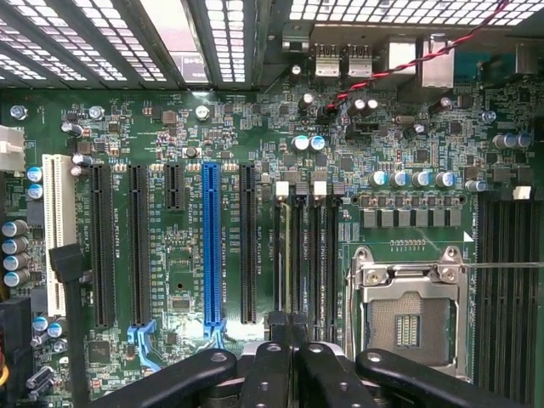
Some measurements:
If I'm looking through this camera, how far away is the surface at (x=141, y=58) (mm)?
147
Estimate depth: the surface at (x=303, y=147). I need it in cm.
18.7
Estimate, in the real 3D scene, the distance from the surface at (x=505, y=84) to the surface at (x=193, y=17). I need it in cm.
18.4
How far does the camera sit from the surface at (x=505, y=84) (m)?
0.195
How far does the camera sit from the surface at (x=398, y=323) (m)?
0.201
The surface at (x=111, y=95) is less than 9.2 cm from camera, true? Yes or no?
no
